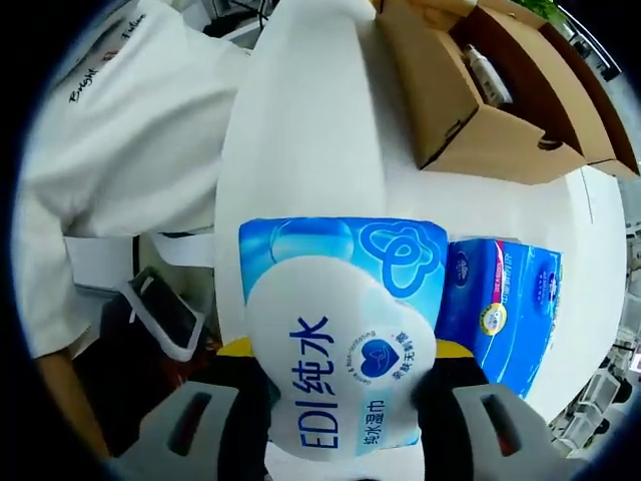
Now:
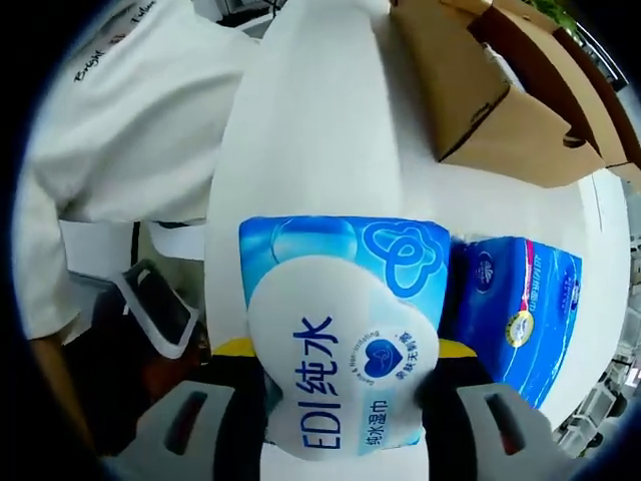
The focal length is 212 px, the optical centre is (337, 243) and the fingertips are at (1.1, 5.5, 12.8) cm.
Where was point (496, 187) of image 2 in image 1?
[475, 188]
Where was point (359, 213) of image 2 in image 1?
[354, 214]
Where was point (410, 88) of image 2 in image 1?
[394, 99]
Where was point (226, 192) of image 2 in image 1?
[229, 199]
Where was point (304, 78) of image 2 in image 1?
[295, 91]
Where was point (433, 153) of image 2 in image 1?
[415, 161]
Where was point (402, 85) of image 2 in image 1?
[386, 96]
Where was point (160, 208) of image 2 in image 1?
[164, 221]
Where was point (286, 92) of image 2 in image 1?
[280, 106]
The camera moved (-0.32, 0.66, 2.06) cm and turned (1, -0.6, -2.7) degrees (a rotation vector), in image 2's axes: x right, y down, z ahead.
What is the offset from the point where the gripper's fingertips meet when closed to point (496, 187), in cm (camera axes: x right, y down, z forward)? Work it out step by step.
Match in image 1: (475, 188)
Lens distortion: too large to triangulate
Estimated depth: about 14.0 cm
Right of the camera: about 13.7 cm
Down from the camera: about -4.8 cm
From the fingertips = (right, down, depth) - fingertips = (13.7, -4.8, 14.0) - (1.1, 5.5, 12.8) = (12.6, -10.3, 1.2) cm
Is that point where the fingertips would close? no
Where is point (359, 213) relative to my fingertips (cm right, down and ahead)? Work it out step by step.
Match in image 1: (354, 214)
Lens distortion: small
Without the rotation = (354, 214) rotated by (-1, 0.6, 2.7) degrees = (357, 219)
Shift in y = 219 - 213 = 6 px, too small to triangulate
Estimated depth: about 13.8 cm
Right of the camera = (x - centre x) * depth / focal length = (359 - 337) * 13.8 / 212 = 1.4 cm
Down from the camera = (y - centre y) * depth / focal length = (213 - 243) * 13.8 / 212 = -2.0 cm
From the fingertips = (right, down, depth) - fingertips = (1.4, -2.0, 13.8) - (1.1, 5.5, 12.8) = (0.3, -7.5, 1.0) cm
Is that point where the fingertips would close? no
